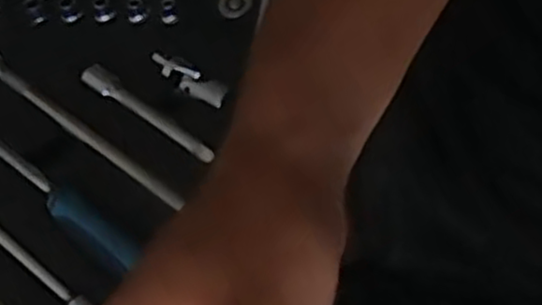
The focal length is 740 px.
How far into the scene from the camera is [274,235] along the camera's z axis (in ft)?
0.763

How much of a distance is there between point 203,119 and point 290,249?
28.4 cm

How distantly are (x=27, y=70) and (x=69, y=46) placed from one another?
0.114 ft

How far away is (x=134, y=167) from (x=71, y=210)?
4.7cm

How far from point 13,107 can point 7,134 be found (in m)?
0.023

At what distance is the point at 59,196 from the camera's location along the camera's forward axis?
18.89 inches

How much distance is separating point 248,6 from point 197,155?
134 millimetres

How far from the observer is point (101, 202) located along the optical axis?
47.0cm

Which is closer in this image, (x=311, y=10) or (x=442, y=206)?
(x=311, y=10)

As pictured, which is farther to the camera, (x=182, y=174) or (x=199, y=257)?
(x=182, y=174)

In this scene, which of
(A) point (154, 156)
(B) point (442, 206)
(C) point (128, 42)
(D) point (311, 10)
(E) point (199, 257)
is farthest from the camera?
(C) point (128, 42)

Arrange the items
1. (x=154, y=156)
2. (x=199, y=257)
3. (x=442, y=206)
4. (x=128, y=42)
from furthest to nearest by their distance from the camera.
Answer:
(x=128, y=42) > (x=154, y=156) > (x=442, y=206) > (x=199, y=257)

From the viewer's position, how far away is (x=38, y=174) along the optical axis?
49.2 centimetres

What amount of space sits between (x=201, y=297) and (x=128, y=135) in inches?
11.98

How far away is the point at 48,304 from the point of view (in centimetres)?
44.3

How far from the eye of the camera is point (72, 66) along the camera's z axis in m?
0.553

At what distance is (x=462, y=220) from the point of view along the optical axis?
17.02 inches

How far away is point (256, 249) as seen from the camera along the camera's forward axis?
230 millimetres

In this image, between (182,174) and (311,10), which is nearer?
(311,10)

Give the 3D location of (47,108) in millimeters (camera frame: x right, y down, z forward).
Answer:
(-156, -30, 539)

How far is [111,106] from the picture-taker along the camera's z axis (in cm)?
53.1

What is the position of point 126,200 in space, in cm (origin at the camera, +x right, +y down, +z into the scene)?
(-8.9, 3.0, 46.9)

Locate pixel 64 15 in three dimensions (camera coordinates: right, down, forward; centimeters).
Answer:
(-15.3, -10.2, 57.5)
